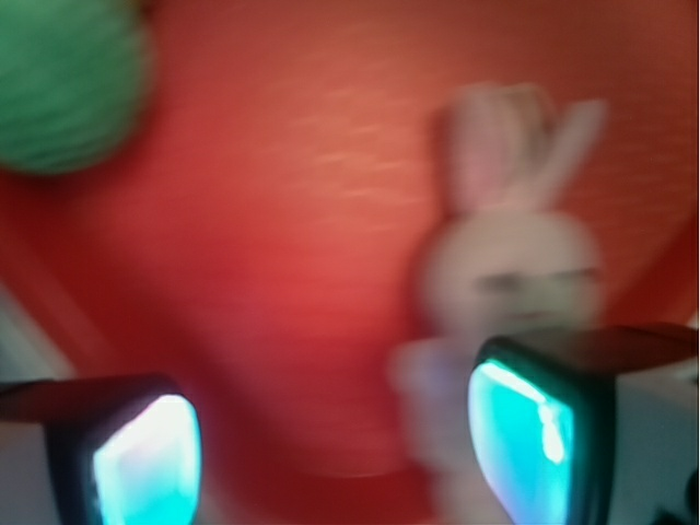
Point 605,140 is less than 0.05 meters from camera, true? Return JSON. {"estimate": false}
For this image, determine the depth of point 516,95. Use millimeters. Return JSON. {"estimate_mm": 98}
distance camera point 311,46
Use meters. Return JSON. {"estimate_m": 0.093}
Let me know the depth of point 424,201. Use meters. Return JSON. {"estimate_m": 0.100}
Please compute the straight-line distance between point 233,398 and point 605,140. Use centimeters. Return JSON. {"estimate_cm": 13.5}
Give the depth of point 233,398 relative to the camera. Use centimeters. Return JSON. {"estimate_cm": 10.2}
